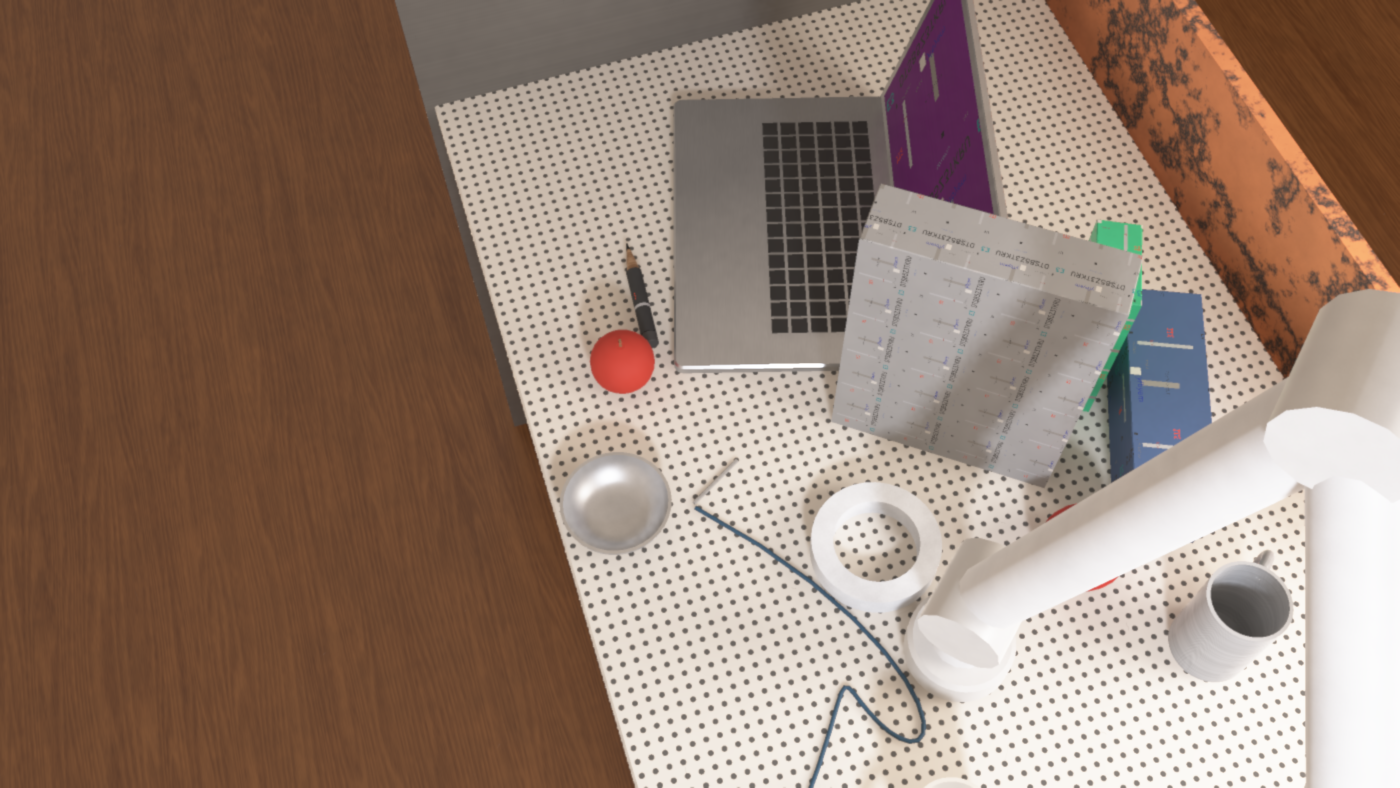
<question>What's the camera depth reading for the box seen at (977,333)? No need to be exact. Spell it out.</question>
<answer>one hundred four centimetres</answer>
<question>Which has more distance from the camera: the spot at pixel (471,571) or the mug seen at (1241,609)?</question>
<answer>the spot at pixel (471,571)</answer>
<question>is the bowl seen at (615,503) nearer to camera compared to the spot at pixel (1161,102)
Reply YES or NO.</question>
<answer>YES</answer>
